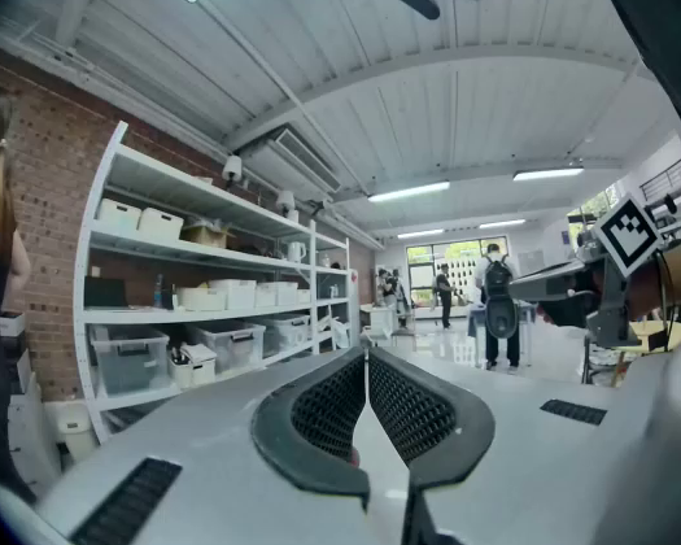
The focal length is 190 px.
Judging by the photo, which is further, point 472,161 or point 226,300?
point 472,161

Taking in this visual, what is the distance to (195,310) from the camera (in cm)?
114.6

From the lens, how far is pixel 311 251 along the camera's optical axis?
7.599 feet

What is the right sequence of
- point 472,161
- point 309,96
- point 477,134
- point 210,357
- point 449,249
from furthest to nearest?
point 449,249 > point 472,161 > point 477,134 > point 309,96 > point 210,357

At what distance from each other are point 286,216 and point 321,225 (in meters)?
1.69

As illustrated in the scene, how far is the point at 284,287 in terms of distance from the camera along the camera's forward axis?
187.2 centimetres

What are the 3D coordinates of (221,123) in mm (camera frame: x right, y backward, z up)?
(-1367, -1661, 1586)

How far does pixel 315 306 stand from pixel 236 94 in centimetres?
239.0

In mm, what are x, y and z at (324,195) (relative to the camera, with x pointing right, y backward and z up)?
(-253, -2852, 1175)

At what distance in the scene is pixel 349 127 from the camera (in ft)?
6.03

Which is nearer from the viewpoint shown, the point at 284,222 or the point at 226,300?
the point at 226,300

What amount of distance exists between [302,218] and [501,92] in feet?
10.53

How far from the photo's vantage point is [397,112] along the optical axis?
62.12 inches

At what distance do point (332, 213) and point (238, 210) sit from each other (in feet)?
6.66

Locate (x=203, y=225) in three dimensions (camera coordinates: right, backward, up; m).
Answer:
(-0.983, -1.238, 0.314)

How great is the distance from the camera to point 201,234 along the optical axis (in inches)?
48.55

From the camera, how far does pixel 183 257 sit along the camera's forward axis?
1470 millimetres

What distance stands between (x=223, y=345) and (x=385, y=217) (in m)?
4.12

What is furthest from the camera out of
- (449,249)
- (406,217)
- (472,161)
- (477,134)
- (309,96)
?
(449,249)

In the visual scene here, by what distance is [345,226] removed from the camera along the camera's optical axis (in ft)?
13.12

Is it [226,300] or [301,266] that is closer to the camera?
[226,300]

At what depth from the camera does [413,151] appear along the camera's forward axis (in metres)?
2.16

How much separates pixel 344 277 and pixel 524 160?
341.8 centimetres
